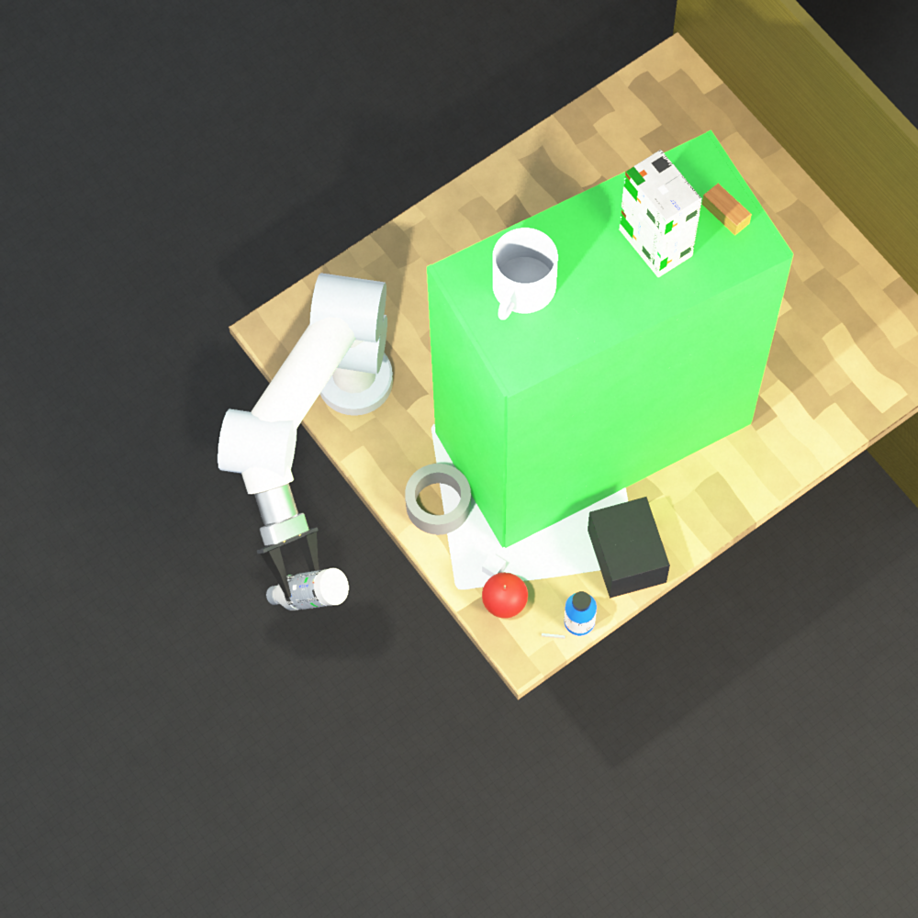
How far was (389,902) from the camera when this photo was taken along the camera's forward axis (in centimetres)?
445.2

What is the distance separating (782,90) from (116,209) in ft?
4.996

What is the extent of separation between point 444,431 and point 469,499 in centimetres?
12.0

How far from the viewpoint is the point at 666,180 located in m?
3.383

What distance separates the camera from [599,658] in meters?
4.627

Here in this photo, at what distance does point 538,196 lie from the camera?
4260 mm

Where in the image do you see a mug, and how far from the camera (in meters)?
(524, 271), 3.520 meters

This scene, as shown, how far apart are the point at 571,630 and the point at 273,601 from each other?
1.583 ft

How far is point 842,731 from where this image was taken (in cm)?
456.7

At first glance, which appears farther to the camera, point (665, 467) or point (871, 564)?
point (871, 564)

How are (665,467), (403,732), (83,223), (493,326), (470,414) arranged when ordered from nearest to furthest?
(493,326), (470,414), (665,467), (403,732), (83,223)

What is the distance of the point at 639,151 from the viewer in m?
4.293

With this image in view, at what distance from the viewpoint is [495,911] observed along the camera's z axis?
4444mm

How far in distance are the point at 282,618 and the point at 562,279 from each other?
1368 millimetres

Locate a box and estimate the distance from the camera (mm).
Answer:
[659,213], 3365 mm

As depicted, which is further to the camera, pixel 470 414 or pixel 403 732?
pixel 403 732

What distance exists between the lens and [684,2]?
14.068ft

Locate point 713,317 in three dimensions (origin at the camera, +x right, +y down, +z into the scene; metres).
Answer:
(0.374, -0.208, 3.577)

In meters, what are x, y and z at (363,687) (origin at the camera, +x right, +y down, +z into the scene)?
(-0.181, 0.431, 4.611)
